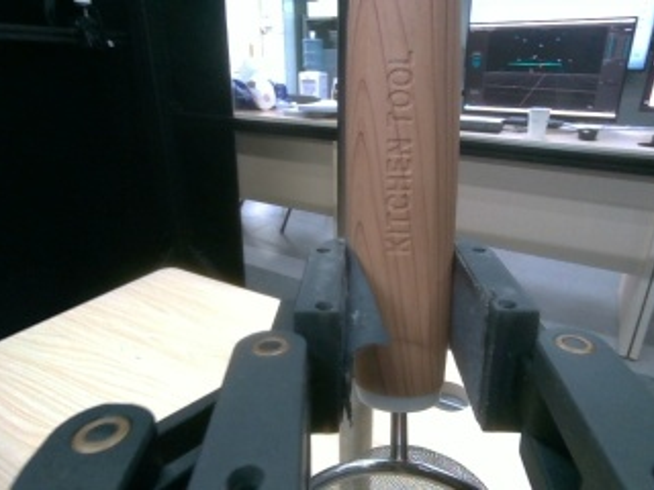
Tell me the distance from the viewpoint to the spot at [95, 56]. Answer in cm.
123.6 centimeters.
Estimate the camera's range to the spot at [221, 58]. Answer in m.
1.196 meters.
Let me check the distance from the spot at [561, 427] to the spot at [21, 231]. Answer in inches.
54.0 inches.
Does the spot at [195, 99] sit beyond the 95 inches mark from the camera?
Nope.
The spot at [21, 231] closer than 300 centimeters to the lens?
Yep.
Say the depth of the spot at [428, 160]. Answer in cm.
8.8 centimeters.
